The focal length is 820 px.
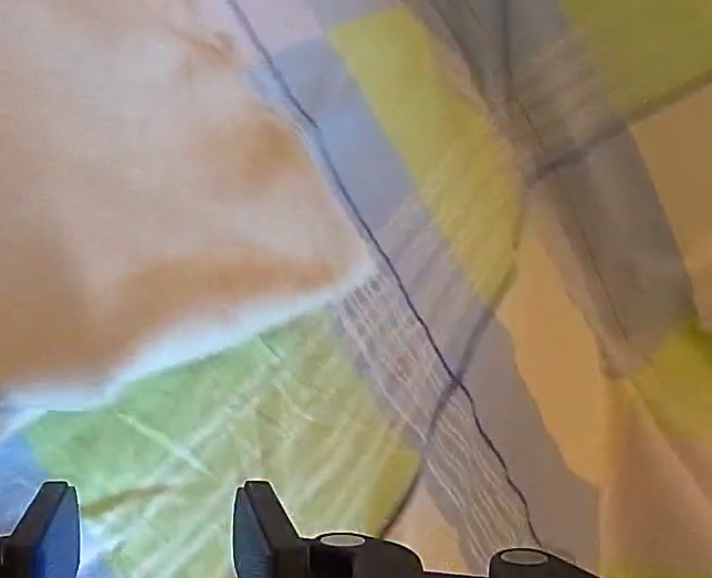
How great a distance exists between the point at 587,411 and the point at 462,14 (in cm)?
27.6

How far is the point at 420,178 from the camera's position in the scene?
0.432 m

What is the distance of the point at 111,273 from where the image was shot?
0.658 ft

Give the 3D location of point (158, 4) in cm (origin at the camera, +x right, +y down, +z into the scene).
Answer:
(-6.5, -9.9, 27.0)

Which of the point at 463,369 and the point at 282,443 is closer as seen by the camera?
the point at 282,443

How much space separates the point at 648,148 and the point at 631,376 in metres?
0.164

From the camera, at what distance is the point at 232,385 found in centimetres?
23.6

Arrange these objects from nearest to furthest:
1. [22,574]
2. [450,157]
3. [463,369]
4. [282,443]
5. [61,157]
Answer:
1. [22,574]
2. [61,157]
3. [282,443]
4. [463,369]
5. [450,157]

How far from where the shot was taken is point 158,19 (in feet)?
0.874

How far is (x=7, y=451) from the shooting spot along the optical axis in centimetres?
17.1

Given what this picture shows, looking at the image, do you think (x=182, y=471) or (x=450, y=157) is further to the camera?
(x=450, y=157)

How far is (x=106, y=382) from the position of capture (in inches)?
7.32

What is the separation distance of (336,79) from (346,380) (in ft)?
0.563

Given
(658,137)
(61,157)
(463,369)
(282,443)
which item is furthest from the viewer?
(658,137)

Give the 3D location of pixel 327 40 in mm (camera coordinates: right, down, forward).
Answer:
(-11, -126, 409)

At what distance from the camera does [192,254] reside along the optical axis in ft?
0.746

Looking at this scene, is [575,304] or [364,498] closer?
[364,498]

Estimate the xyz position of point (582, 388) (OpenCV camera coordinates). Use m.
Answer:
(0.145, 0.061, 0.512)

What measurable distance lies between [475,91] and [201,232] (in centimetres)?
38.2

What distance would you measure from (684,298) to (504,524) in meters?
0.338

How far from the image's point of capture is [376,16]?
1.586ft

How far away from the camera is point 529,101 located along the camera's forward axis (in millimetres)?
579

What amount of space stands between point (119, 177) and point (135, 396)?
6.0cm
